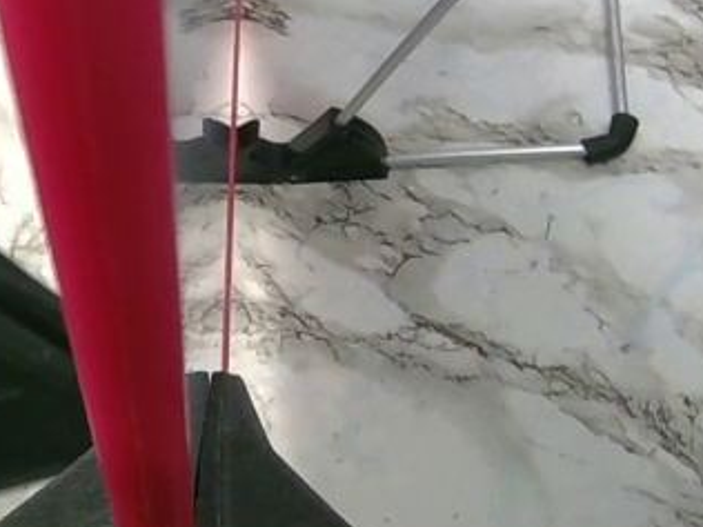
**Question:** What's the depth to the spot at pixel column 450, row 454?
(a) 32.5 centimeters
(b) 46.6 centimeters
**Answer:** a

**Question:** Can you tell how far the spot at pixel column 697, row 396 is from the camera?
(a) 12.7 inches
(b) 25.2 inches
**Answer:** a

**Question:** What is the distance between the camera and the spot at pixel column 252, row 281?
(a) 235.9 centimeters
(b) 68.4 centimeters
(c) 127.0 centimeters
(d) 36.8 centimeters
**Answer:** d

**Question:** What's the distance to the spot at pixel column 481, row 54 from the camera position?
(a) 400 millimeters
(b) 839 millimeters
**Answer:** a

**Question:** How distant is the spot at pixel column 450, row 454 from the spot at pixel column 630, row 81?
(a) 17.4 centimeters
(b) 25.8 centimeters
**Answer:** a

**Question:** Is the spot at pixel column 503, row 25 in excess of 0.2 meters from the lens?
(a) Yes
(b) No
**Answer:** a

